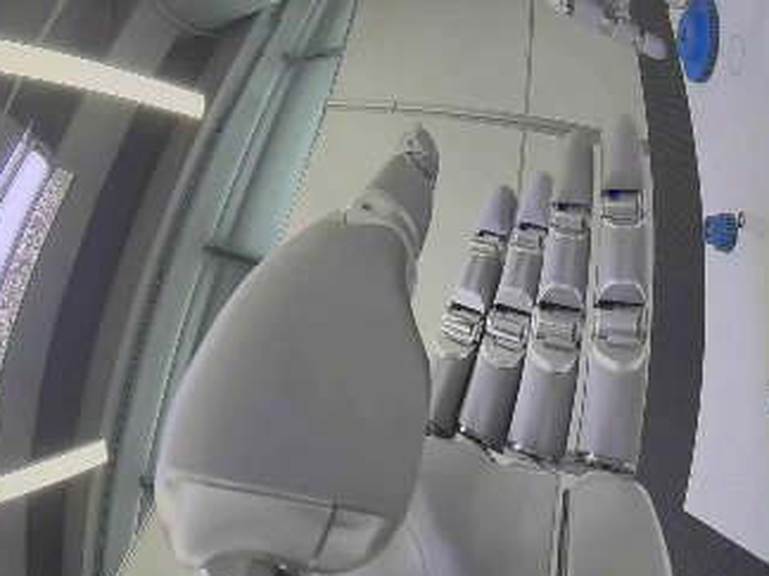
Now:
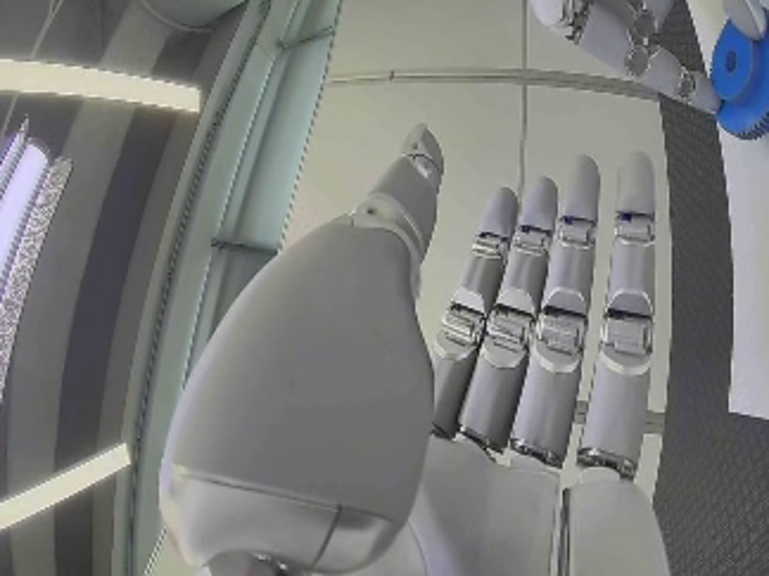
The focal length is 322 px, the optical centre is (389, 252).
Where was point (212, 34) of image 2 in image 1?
[220, 40]
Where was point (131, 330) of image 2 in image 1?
[118, 326]
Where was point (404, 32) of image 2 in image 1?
[410, 64]
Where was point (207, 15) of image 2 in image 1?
[217, 21]
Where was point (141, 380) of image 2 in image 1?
[124, 377]
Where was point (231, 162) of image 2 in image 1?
[229, 170]
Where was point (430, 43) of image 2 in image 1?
[435, 79]
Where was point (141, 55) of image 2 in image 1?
[147, 53]
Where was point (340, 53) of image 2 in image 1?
[346, 77]
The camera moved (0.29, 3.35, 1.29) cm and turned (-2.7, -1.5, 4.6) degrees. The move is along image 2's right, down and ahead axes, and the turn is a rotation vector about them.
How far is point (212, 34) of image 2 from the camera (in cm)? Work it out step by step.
Same point in image 1: (220, 40)
Lens distortion: too large to triangulate
Depth ≈ 183.7 cm
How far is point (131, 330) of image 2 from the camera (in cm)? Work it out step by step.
Same point in image 1: (118, 326)
Lens distortion: too large to triangulate
Depth ≈ 150.9 cm
